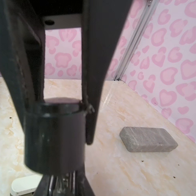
Prompt: the black stapler seen at column 55, row 134 further from lens than the point at column 3, row 105
Response: no

Prompt: Which is nearer in depth, the worktop seen at column 120, row 181 or the point at column 168, row 88? Answer in a sentence.
Response: The worktop seen at column 120, row 181 is nearer.

Prompt: Using depth, how far is the black stapler seen at column 55, row 134 from the worktop seen at column 120, row 181? Answer in a sentence.
Response: I'd say 13.1 inches.

Prompt: Which one's further back, the point at column 176, row 78 or the point at column 131, row 28? Answer in a sentence.
Response: The farther one is the point at column 131, row 28.

Prompt: distance from camera to the point at column 129, row 80? Answer in a sentence.
Response: The depth is 33.5 inches.

Prompt: How far does the camera sit from the point at column 123, row 54? Tell me briefly.
Response: Looks like 32.9 inches.

Prompt: How far back from the lens is the point at column 144, row 174? Tell me briefly.
Response: Approximately 14.5 inches.

